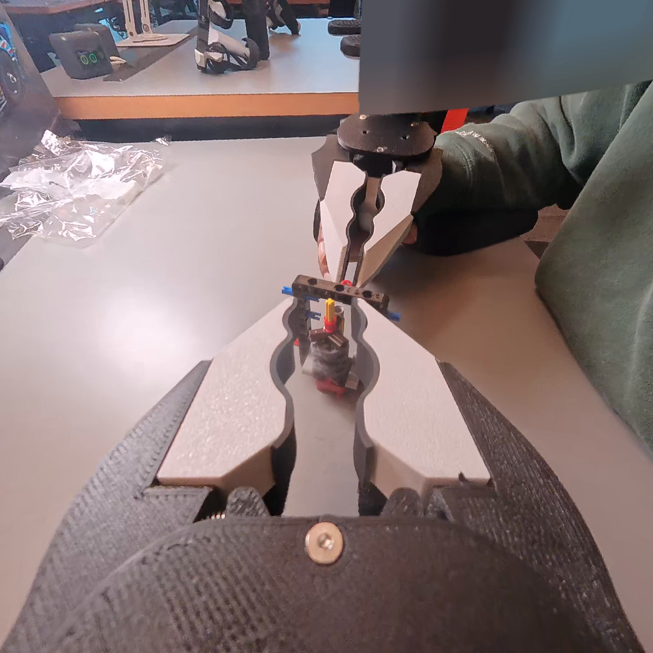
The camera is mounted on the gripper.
Is the surface at (153, 35) nearer to the camera than the surface at (570, 242), or the other way round? -> surface at (570, 242)
Compute the depth of the surface at (556, 370) in camera coordinates. Answer in meters. Number only. -> 0.243
Distance from the surface at (570, 242) to the surface at (546, 477)? Answer in meters. Number only. -> 0.284
Range to the surface at (546, 477)? Answer in meters. Number only. -> 0.063
